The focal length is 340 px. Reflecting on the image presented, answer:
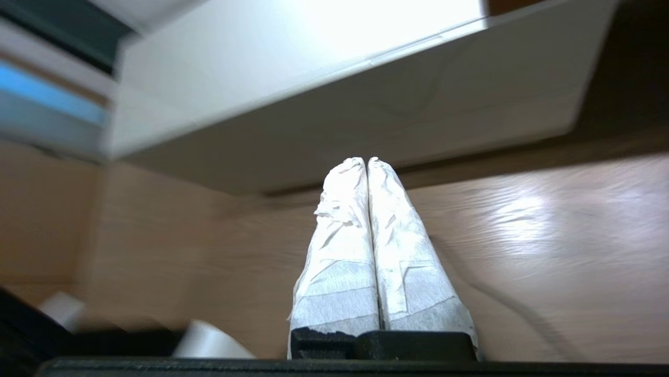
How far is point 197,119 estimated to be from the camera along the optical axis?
75.3 cm

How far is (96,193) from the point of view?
6.458 ft

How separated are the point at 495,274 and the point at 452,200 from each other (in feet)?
0.79

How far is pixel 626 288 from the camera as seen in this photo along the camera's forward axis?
0.78 meters

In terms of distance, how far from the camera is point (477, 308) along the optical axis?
0.92 metres

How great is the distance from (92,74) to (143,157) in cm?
50.3

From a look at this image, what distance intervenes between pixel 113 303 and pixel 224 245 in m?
0.79

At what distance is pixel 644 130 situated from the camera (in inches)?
32.93

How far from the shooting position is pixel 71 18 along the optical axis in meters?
0.99

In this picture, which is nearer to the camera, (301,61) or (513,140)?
(301,61)

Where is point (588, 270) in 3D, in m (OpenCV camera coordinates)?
(0.631, 0.200, 0.821)

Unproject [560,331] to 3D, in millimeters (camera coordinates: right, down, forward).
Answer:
(559, 349, 818)

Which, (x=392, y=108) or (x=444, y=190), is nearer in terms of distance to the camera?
(x=392, y=108)

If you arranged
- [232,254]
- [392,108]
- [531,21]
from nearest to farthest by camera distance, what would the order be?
1. [531,21]
2. [392,108]
3. [232,254]

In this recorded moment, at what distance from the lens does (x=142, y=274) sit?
1639mm

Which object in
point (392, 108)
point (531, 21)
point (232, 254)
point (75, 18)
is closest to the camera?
point (531, 21)

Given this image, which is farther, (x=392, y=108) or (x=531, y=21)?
(x=392, y=108)

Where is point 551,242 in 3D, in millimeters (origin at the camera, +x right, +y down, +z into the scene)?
(572, 138, 873)

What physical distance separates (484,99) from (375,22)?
0.28m

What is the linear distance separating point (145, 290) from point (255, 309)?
690mm

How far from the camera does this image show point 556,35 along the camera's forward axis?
1.652 ft

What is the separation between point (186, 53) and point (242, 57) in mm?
213

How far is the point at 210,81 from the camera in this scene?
0.75 metres
